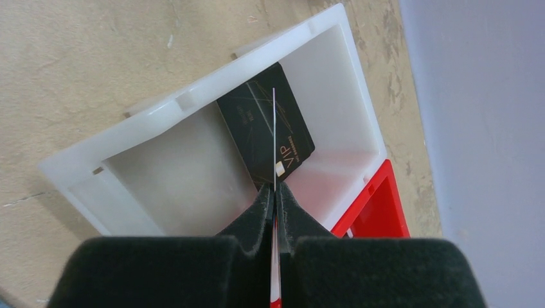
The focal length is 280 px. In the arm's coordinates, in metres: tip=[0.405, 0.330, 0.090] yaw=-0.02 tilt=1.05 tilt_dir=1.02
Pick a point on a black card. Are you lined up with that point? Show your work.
Black card: pixel (245, 105)
Spot straight below the gripper: (208, 175)
Gap right in the picture ≈ 0.022 m
Gap up in the picture ≈ 0.051 m
Picture right, in the arm's axes = (cos(yaw), sin(yaw)) = (cos(-0.02), sin(-0.02)) = (1.000, -0.020)
Picture up, in the arm's axes = (-sin(yaw), cos(yaw)) = (0.020, 1.000)
Move = gap right × picture right + gap up × picture up = 0.022 × (1.000, -0.020) + 0.051 × (0.020, 1.000) = (0.023, 0.051) m
New position = tip + move = (0.405, 0.330) + (0.023, 0.051) = (0.428, 0.381) m
Distance to move = √(0.023² + 0.051²) = 0.056 m
Lined up (within 0.02 m)? 0.056 ≥ 0.02, so no
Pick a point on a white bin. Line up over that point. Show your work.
White bin: pixel (152, 178)
Spot straight below the gripper: (208, 175)
Gap right in the picture ≈ -0.039 m
Gap up in the picture ≈ 0.001 m
Picture right, in the arm's axes = (cos(yaw), sin(yaw)) = (cos(-0.02), sin(-0.02)) = (1.000, -0.020)
Picture up, in the arm's axes = (-sin(yaw), cos(yaw)) = (0.020, 1.000)
Move = gap right × picture right + gap up × picture up = -0.039 × (1.000, -0.020) + 0.001 × (0.020, 1.000) = (-0.039, 0.002) m
New position = tip + move = (0.405, 0.330) + (-0.039, 0.002) = (0.366, 0.332) m
Distance to move = √((-0.039)² + 0.002²) = 0.039 m
Lined up before moving (within 0.02 m)? 0.039 ≥ 0.02, so no
